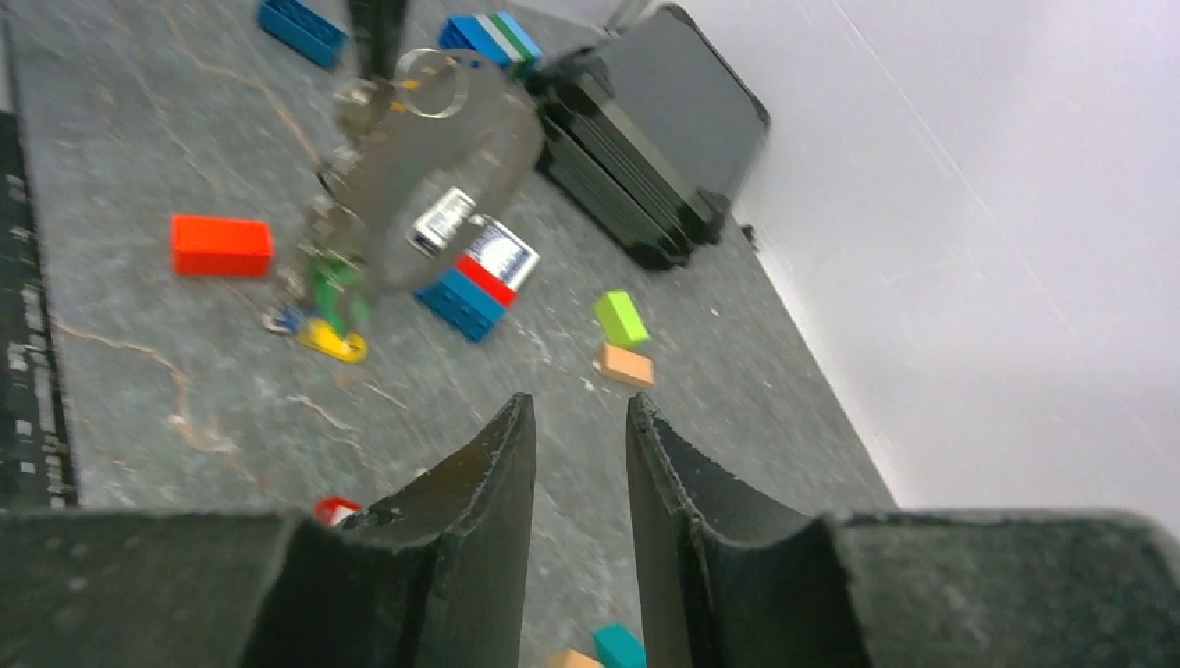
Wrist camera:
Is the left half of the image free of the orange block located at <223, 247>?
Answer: No.
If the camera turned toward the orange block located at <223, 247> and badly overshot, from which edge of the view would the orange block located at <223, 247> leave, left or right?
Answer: Right.
